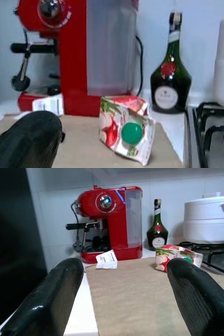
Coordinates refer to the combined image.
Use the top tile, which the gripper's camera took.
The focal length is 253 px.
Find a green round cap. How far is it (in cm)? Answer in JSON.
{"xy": [126, 129], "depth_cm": 34.3}
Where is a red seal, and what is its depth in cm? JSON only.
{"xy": [170, 67], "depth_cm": 60.4}
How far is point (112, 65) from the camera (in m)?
0.547
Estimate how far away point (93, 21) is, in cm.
51.8
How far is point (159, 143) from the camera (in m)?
0.412
